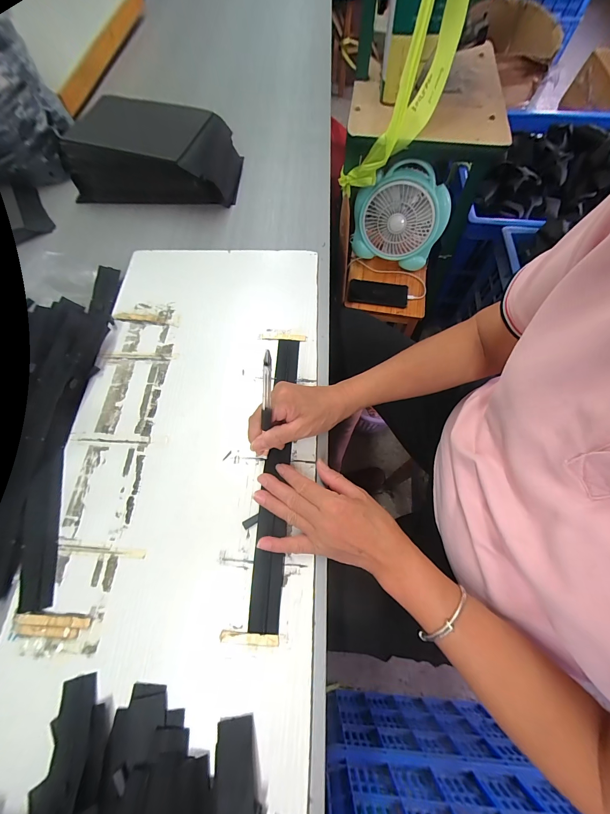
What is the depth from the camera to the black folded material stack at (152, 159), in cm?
56.9
